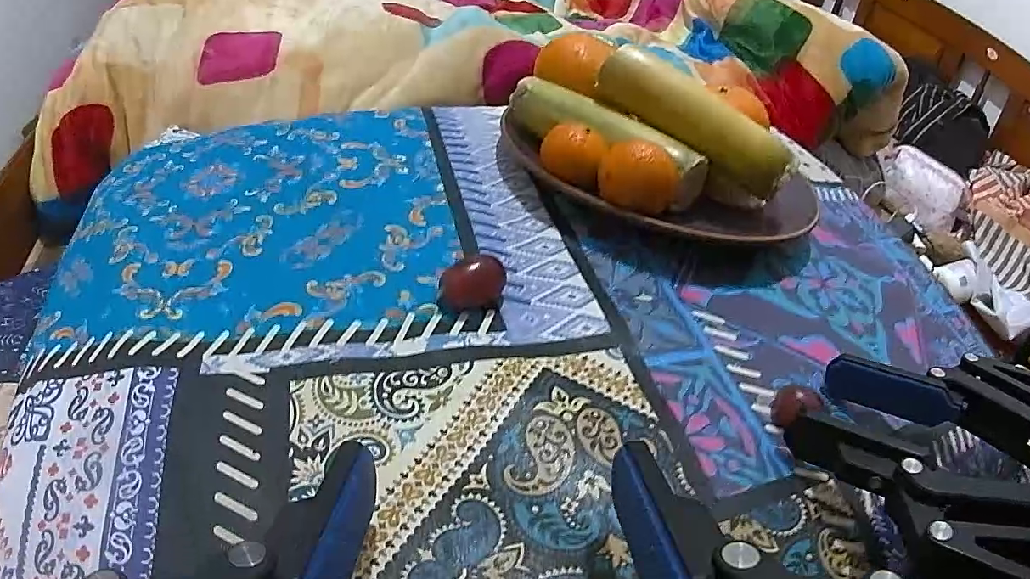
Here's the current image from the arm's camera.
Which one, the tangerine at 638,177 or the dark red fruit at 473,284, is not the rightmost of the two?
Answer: the dark red fruit
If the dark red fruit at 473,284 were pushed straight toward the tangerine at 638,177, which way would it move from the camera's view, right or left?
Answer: right
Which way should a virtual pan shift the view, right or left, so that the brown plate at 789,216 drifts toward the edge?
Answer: left
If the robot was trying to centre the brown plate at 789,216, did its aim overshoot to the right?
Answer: no
